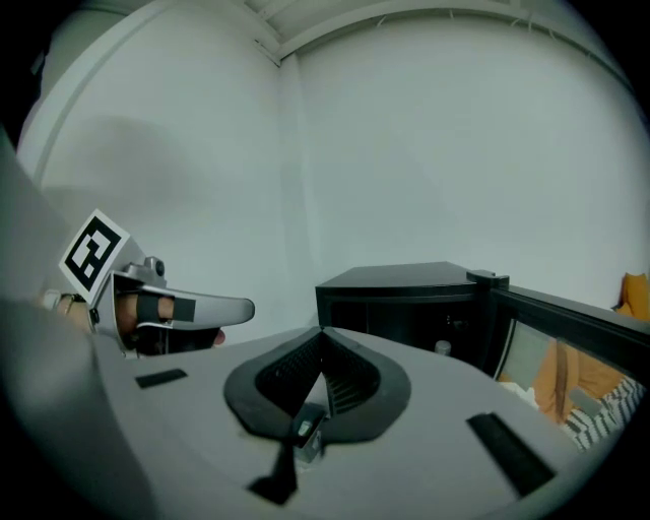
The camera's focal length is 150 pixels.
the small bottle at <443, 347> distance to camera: 29 centimeters.
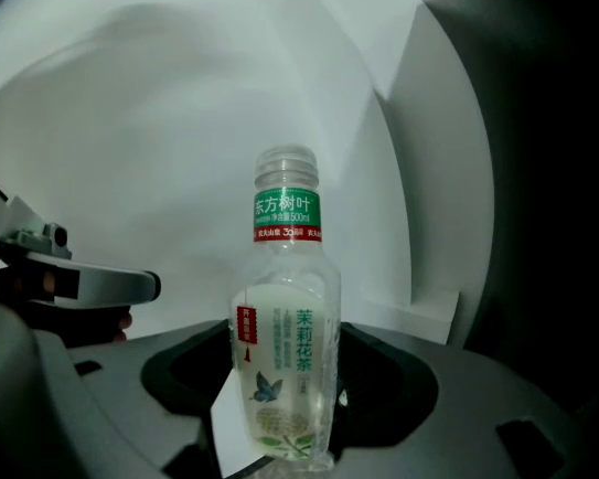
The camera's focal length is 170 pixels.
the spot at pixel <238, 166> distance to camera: 25 centimeters.
